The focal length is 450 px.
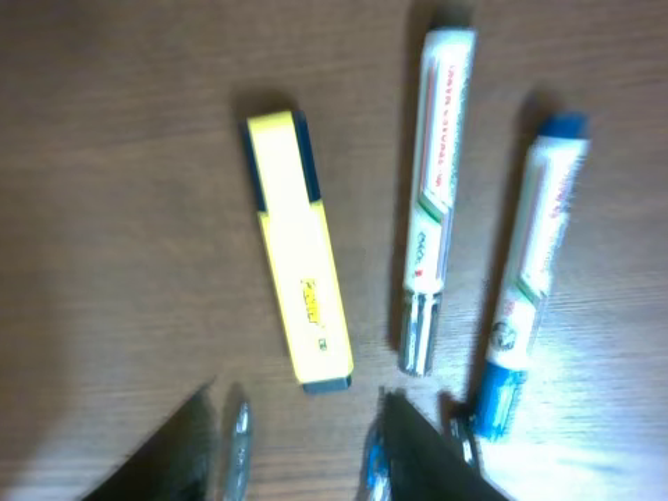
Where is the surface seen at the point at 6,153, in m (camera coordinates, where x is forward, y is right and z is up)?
(0.172, -0.133, 0.039)

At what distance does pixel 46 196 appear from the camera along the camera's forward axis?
0.583 ft

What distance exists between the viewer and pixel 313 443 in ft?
0.73

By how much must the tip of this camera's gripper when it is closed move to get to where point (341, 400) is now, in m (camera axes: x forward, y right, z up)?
(0.120, 0.011, -0.036)

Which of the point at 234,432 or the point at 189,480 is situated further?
the point at 234,432

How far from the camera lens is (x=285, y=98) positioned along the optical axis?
0.17 meters

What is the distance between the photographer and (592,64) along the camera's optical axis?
0.17m

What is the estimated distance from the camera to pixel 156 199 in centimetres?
18.1

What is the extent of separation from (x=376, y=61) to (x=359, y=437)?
17.0 centimetres

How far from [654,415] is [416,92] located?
0.19m

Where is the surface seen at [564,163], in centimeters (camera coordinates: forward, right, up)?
(16.8, 8.2, 3.1)

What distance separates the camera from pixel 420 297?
183mm

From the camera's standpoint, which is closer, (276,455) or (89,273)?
(89,273)

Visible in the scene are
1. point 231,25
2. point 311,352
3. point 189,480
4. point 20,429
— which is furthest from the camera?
point 20,429

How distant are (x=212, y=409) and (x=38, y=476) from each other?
0.338 ft

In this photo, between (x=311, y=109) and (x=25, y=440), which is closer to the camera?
(x=311, y=109)

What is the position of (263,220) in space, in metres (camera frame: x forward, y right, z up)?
(0.170, -0.027, 0.011)

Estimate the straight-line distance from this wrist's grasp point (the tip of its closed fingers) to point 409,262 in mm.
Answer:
99

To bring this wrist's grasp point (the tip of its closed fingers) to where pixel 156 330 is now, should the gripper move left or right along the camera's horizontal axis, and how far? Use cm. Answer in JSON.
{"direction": "left", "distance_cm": 7.3}

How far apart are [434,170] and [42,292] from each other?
0.572 ft

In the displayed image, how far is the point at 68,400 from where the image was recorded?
0.21 metres

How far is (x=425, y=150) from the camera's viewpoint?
167mm

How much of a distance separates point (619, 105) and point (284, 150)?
0.13 meters

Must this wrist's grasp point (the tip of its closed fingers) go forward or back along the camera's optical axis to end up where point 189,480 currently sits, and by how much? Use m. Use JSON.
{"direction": "back", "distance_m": 0.019}

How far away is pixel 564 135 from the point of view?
168 millimetres

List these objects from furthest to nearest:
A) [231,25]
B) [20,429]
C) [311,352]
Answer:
[20,429], [311,352], [231,25]

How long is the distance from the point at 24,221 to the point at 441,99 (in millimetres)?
174
